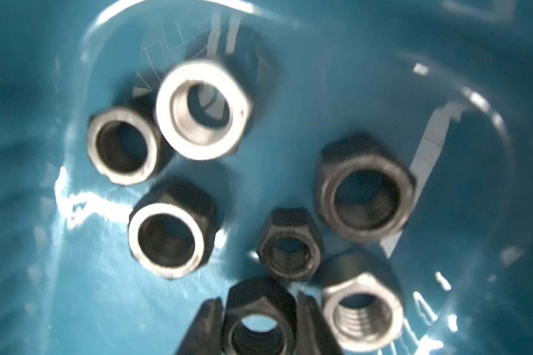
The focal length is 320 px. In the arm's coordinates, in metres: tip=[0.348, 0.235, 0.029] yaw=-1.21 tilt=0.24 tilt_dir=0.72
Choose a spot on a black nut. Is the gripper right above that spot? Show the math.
Black nut: at (259, 333)
Spot straight below the gripper: (268, 284)
Offset right in the picture ~ -0.001 m
Offset up in the picture ~ -0.006 m
Picture right, in the arm's axes = (cos(yaw), sin(yaw)) = (cos(-1.21), sin(-1.21)) = (0.353, -0.936)
Picture up, in the arm's axes = (-sin(yaw), cos(yaw)) = (0.936, 0.353)
Move = offset right * picture right + offset up * picture up = -0.001 * (0.353, -0.936) + (-0.006) * (0.936, 0.353) = (-0.006, -0.001) m
Target = tip + move = (0.348, 0.235) + (-0.006, -0.001) = (0.342, 0.234) m
Length of the move = sqrt((-0.006)**2 + (-0.001)**2) = 0.006 m
Lined up (within 0.02 m)? 0.006 < 0.02, so yes
